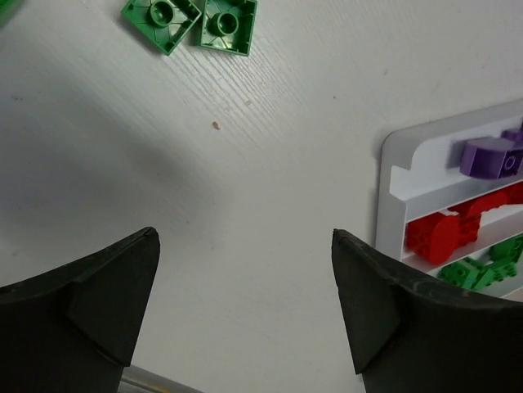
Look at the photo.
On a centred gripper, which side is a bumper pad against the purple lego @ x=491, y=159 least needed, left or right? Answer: Left
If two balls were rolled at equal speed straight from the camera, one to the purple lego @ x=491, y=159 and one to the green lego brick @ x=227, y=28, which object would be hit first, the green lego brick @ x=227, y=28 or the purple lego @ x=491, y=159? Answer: The green lego brick
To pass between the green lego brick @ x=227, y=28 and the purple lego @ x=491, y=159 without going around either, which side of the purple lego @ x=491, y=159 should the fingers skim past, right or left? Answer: Left
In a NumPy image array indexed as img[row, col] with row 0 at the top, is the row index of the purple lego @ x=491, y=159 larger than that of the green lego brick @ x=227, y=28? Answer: Yes
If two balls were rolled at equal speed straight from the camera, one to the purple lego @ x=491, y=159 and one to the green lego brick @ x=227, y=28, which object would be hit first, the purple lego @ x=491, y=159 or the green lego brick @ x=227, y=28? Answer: The green lego brick
